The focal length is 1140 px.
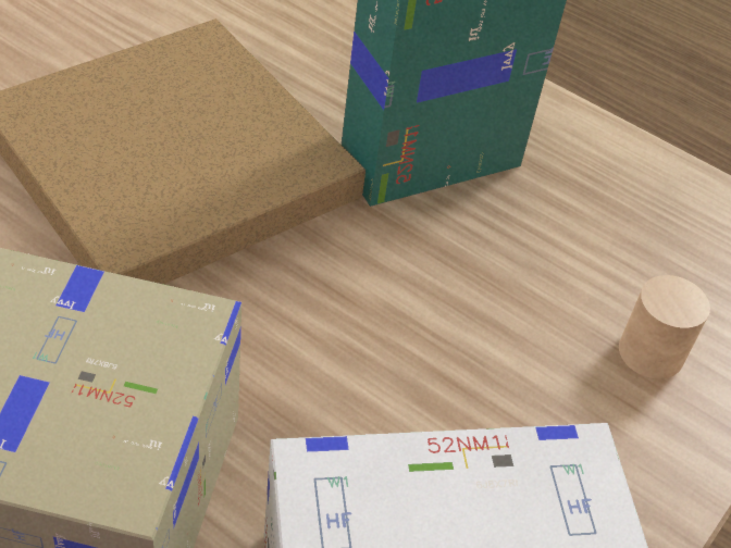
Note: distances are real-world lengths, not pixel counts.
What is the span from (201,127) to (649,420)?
265 millimetres

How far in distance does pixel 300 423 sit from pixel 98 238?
131 millimetres

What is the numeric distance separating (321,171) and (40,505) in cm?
25.6

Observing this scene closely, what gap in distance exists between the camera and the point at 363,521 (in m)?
0.387

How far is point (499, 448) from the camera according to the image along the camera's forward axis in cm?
41.3

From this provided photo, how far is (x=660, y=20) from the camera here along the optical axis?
2093 mm

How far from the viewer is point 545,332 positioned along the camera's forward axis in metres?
0.545

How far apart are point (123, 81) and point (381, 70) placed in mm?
156

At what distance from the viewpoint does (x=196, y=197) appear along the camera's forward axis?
55.2 cm

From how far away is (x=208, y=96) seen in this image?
604 millimetres

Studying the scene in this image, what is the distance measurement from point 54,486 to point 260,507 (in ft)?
0.372

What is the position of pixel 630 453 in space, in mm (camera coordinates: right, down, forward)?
(116, 79, 503)

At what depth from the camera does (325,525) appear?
384 millimetres

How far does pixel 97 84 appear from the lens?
0.601 metres

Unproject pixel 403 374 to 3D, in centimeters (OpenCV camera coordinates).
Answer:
(1.7, 4.6, 51.9)

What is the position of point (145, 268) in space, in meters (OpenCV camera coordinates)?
(-0.102, -0.003, 0.523)

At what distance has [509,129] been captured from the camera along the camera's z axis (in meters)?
0.594
